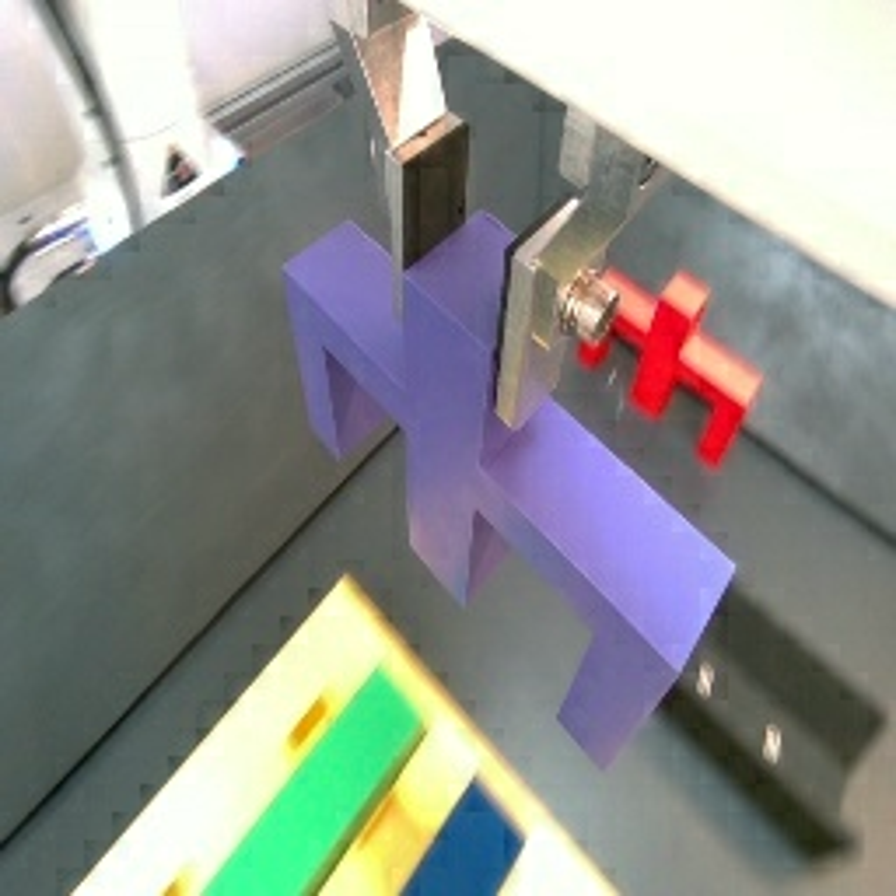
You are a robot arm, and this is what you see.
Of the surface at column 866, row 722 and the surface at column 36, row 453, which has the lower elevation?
The surface at column 866, row 722.
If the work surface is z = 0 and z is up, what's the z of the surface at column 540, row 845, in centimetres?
Approx. 5.3 centimeters.
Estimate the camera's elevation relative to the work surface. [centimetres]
Approx. 39.5 centimeters.
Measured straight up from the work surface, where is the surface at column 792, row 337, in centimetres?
Approx. 6.0 centimeters.
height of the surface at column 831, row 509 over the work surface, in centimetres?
Approx. 0.0 centimeters.
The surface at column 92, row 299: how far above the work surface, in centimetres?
Approx. 15.3 centimeters.
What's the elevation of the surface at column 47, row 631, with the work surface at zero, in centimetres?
Approx. 6.0 centimeters.
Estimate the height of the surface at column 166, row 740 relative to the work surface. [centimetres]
Approx. 0.0 centimeters.
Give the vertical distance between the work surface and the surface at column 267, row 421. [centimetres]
Approx. 6.4 centimeters.
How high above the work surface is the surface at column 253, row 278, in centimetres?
Approx. 12.2 centimeters.
